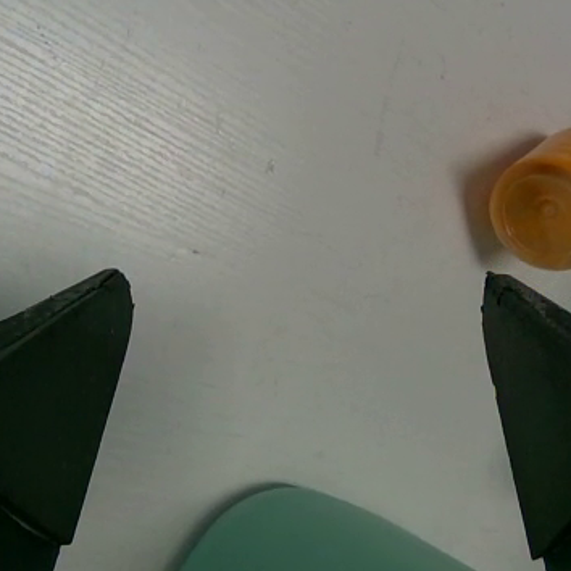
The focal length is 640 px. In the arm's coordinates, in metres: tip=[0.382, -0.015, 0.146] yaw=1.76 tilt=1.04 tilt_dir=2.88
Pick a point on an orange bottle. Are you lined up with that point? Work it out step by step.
Orange bottle: pixel (558, 200)
Spot straight below the gripper: (122, 258)
Offset right in the picture ≈ 0.212 m
Offset up in the picture ≈ 0.026 m
Picture right, in the arm's axes = (cos(yaw), sin(yaw)) = (cos(1.76), sin(1.76)) = (-0.188, 0.982)
Picture up, in the arm's axes = (-sin(yaw), cos(yaw)) = (-0.982, -0.188)
Move = offset right · picture right + offset up · picture up = 0.212 · (-0.188, 0.982) + 0.026 · (-0.982, -0.188) = (-0.065, 0.203) m
Goal = tip + move = (0.382, -0.015) + (-0.065, 0.203) = (0.317, 0.188) m
Length of the move = √((-0.065)² + 0.203²) = 0.213 m
Lined up (within 0.02 m)? 0.213 ≥ 0.02, so no
